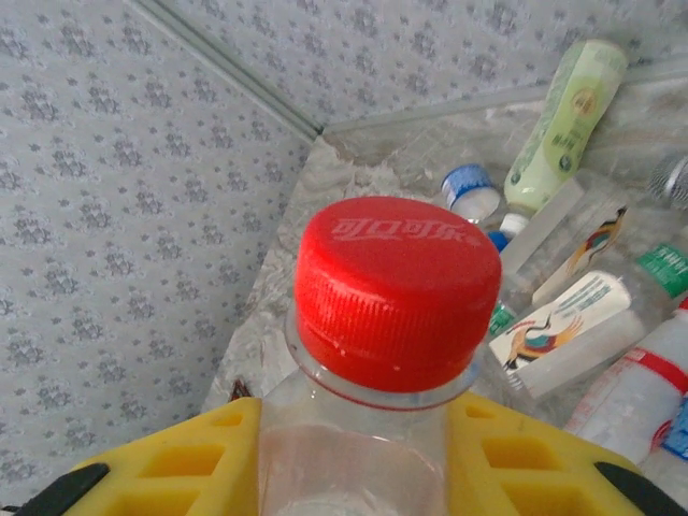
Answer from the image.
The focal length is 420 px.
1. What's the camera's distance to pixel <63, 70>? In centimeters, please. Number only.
62.7
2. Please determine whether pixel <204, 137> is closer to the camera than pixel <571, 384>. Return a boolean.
False
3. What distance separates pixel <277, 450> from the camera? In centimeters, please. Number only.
7.1
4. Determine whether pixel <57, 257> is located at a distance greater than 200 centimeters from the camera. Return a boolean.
False
